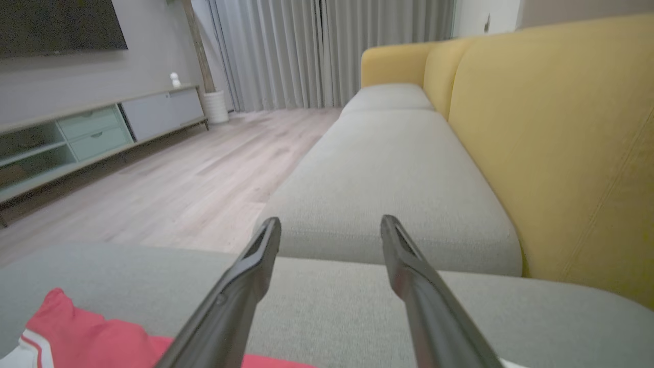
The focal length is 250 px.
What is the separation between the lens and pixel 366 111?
4.384ft

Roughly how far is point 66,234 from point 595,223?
6.218 ft

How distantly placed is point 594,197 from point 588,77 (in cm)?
18.2

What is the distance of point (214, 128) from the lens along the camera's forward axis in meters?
2.92

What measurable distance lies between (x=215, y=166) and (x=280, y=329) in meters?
1.80

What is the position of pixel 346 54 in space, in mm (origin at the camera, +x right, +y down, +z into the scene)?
(240, -1868, 3127)

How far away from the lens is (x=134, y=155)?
2.29m

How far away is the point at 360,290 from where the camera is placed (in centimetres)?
32.9

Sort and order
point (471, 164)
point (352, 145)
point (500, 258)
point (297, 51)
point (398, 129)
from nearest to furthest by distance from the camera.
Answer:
point (500, 258), point (471, 164), point (352, 145), point (398, 129), point (297, 51)

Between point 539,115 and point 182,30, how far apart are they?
3570mm

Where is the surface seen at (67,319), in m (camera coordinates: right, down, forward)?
(-0.292, 0.130, 0.267)

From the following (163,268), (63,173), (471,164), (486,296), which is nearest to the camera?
(486,296)

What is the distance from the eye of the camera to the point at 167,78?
8.669 ft

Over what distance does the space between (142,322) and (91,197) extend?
1.81 metres

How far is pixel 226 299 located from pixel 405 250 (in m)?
0.06

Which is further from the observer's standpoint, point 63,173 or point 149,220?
point 63,173

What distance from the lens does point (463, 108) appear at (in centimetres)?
102.6

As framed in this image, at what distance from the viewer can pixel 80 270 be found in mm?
410

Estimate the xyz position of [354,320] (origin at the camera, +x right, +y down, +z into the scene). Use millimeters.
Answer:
(31, 133, 286)

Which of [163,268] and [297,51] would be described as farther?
[297,51]

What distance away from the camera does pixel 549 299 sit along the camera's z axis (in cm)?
30.8

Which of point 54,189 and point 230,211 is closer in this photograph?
point 230,211

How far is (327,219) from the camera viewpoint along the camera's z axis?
527 millimetres
